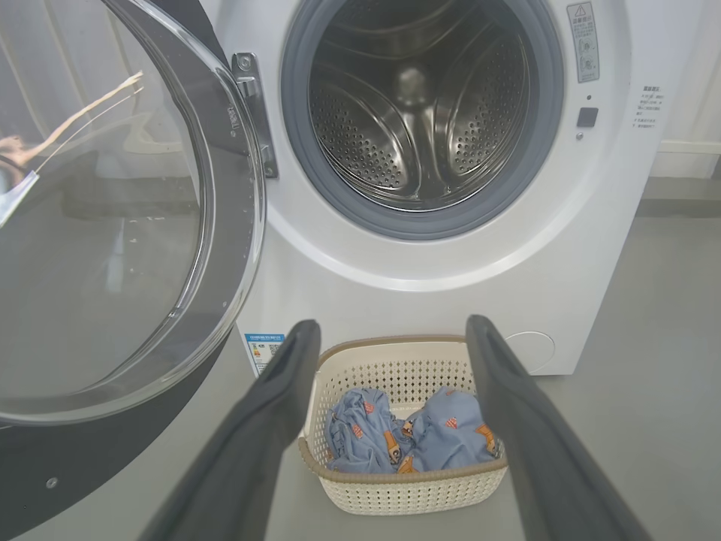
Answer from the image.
Comparing the spot at 115,439 with the spot at 716,509, the nearer to the camera is the spot at 115,439.
The estimated distance from the spot at 248,85 to the spot at 493,211 is 33.2 cm.
The z-distance from the camera to the spot at 342,185 is 48.6 cm.
Comparing how far the spot at 303,285 and the spot at 248,85 are from the camera, the farther is the spot at 303,285.
In this image, the depth of the spot at 344,209 is roughly 50.0 cm.
